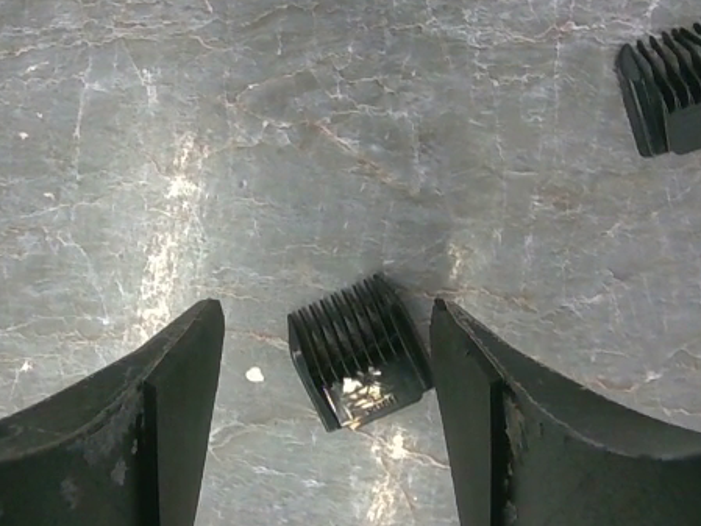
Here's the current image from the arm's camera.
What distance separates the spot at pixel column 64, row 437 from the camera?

Roughly 7.3 cm.

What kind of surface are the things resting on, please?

A grey, marble-patterned surface

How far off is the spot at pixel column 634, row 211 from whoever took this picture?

23.4 cm or so.

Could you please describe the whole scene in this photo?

Two black, ridged plastic pieces that look like hair clipper comb attachments lie on a grey, marble-patterned surface with pale veins. One is near the lower middle, between the two dark gripper fingers, and the other is partly cut off at the upper right. Light reflects off the surface in a few bright patches.

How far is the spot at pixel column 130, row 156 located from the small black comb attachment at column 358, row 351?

12.0 cm

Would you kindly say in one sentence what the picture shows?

The picture shows a gripper's two dark fingers on either side of a black comb-like attachment on a grey veined surface, with a similar piece at the upper right edge.

